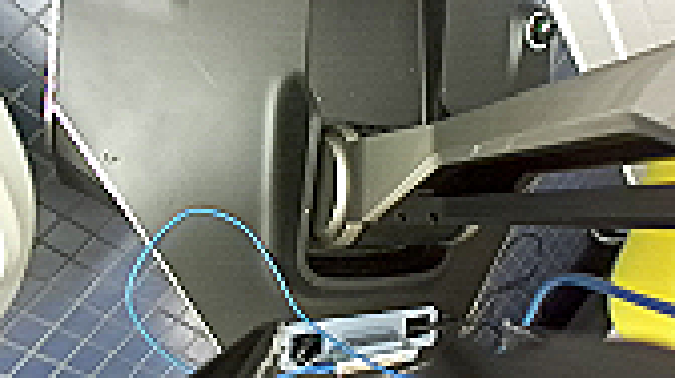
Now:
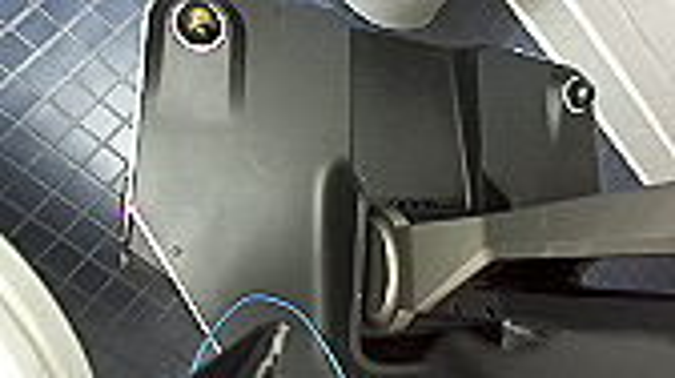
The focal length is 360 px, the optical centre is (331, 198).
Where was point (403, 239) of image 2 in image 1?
[355, 152]
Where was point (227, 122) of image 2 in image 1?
[168, 17]
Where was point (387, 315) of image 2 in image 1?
[335, 229]
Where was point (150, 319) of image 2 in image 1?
[92, 241]
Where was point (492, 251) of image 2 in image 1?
[439, 158]
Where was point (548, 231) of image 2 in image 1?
[493, 138]
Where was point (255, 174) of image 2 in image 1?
[200, 81]
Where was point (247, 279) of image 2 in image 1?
[190, 192]
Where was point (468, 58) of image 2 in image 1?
out of view
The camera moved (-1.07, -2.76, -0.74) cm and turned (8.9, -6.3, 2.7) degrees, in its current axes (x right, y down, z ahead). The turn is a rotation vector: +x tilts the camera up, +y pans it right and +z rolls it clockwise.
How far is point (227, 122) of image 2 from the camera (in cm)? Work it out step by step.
Match in image 1: (168, 17)
Lens distortion: small
Corrected for the turn = (168, 17) rotated by (-8.9, 6.3, -2.7) degrees = (215, 94)
Shift in y = 94 - 122 = -28 px
Pixels from centre = 94 - 198 = -104 px
Depth = (focal length * move down - pixels from centre * move ahead) / shift = (360 * (-2.76) - (-104) * (-0.74)) / (-28) = (-993.6 - 76.96) / (-28) = -1070.56 / (-28) = 38.2 cm
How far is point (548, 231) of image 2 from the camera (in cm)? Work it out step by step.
Match in image 1: (493, 138)
Lens distortion: small
Corrected for the turn = (493, 138) rotated by (-8.9, 6.3, -2.7) degrees = (538, 184)
Shift in y = 184 - 231 = -47 px
Pixels from centre = 184 - 198 = -14 px
Depth = (focal length * move down - pixels from centre * move ahead) / shift = (360 * (-2.76) - (-14) * (-0.74)) / (-47) = (-993.6 - 10.36) / (-47) = -1003.96 / (-47) = 21.4 cm
